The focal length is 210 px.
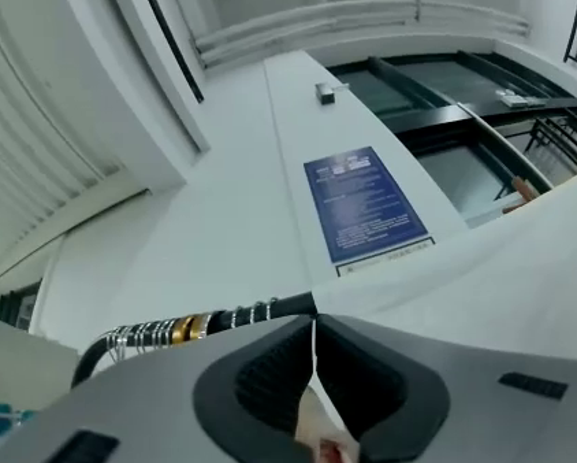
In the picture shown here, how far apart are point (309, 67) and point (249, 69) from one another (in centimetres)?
95.2

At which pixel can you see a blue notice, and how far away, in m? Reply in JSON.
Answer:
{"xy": [368, 208], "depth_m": 0.626}

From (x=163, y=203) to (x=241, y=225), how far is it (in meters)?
0.550

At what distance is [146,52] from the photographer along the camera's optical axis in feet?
2.237

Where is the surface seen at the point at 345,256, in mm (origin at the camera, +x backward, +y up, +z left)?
(-570, -74, -160)

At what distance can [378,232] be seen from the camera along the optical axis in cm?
57.5

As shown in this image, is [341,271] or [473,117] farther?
[473,117]

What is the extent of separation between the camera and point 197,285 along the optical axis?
680 mm

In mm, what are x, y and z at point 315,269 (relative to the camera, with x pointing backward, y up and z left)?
(-580, -108, -74)

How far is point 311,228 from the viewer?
2.142 ft

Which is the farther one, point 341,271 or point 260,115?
point 260,115

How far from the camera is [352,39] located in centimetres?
209.7

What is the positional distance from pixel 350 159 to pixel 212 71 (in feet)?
9.508

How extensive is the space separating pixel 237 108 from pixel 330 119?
2.691 feet

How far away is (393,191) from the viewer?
633 millimetres

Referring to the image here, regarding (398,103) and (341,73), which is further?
(341,73)

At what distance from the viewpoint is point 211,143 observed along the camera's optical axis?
3.848 ft

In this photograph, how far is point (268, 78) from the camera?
5.419ft

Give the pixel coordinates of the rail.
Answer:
(193, 323)
